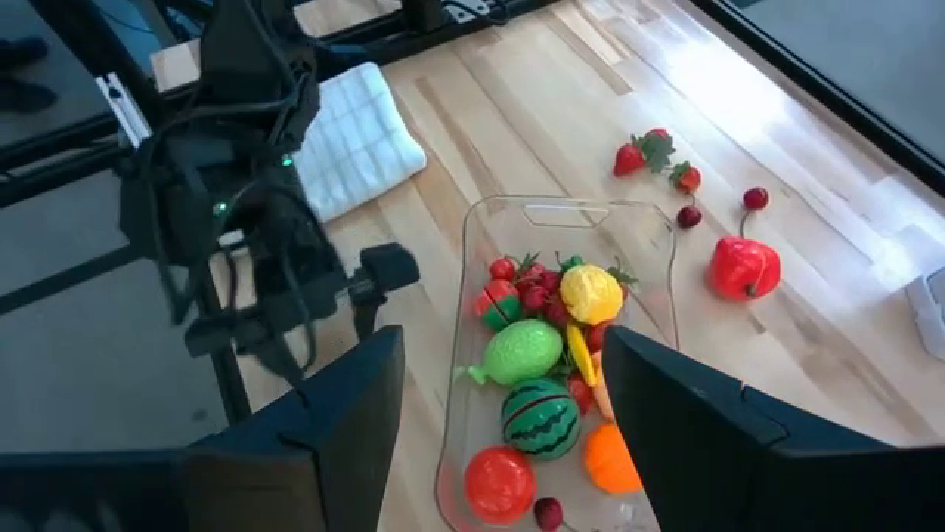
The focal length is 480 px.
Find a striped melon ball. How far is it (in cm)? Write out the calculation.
Pixel: (539, 407)
Edges: (540, 379), (540, 458)
Size in the image = 458 − 379 = 79 px
Physical size ≈ 5.8 cm
Distance from the camera = focal length × physical size ÷ size in the image = 480 × 5.8 ÷ 79 = 35.2 cm
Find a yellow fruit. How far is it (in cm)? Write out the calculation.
Pixel: (592, 294)
Edges: (582, 266), (600, 321)
Size in the image = √((600 − 582)² + (321 − 266)²) = 58 px
Physical size ≈ 4.8 cm
Distance from the camera = focal length × physical size ÷ size in the image = 480 × 4.8 ÷ 58 = 39.7 cm
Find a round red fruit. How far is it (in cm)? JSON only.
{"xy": [756, 198], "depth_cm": 49.8}
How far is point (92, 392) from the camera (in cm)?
131.1
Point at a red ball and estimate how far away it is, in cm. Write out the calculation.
Pixel: (499, 478)
Edges: (465, 485), (535, 485)
Size in the image = 535 − 465 = 70 px
Physical size ≈ 5.2 cm
Distance from the camera = focal length × physical size ÷ size in the image = 480 × 5.2 ÷ 70 = 35.7 cm
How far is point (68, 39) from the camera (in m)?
0.451
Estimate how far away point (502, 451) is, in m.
0.363
